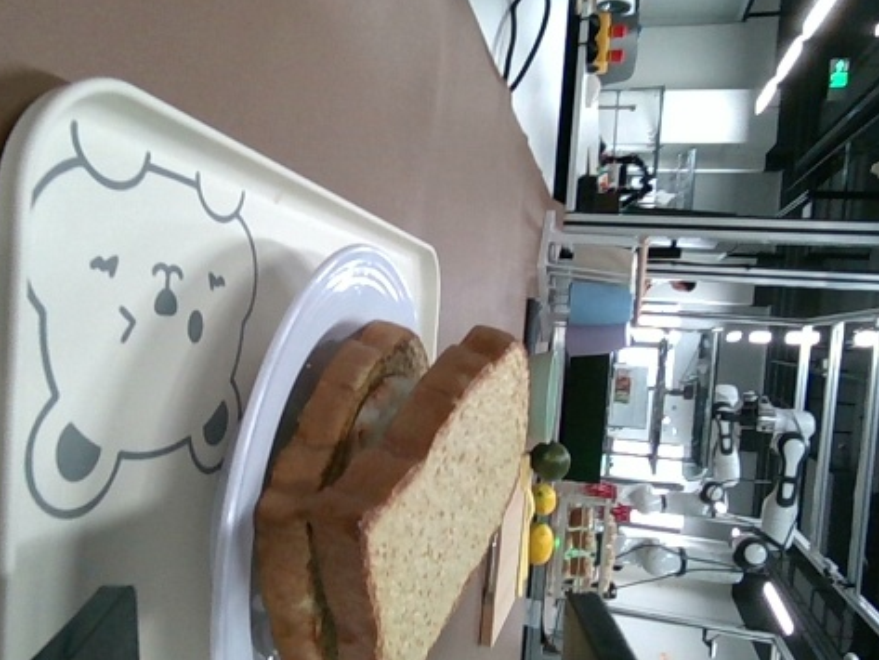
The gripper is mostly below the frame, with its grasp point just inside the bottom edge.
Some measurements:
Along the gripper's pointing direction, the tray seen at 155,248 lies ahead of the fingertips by 5.7 centimeters.
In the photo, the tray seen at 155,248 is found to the left of the gripper.
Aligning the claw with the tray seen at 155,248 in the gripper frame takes 6.2 centimeters left and 9.0 centimeters up.
